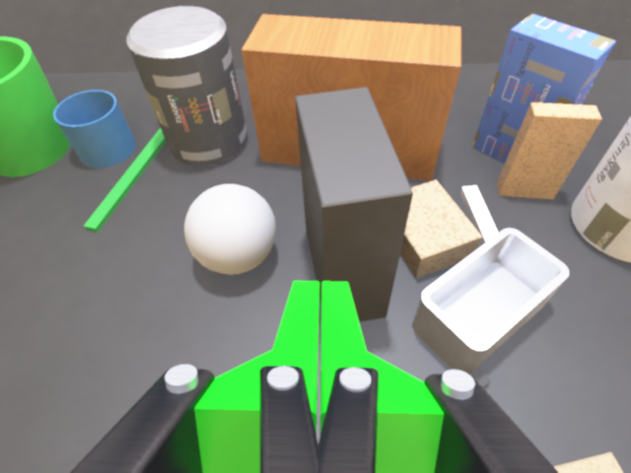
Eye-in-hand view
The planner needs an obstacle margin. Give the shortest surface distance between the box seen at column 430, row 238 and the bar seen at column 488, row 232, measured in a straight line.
0.011 m
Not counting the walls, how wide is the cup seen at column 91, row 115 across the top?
0.049 m
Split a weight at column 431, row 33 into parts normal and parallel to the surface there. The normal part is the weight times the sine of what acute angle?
90 degrees
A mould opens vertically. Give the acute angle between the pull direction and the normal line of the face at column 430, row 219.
0 degrees
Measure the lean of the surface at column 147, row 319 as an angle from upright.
90 degrees
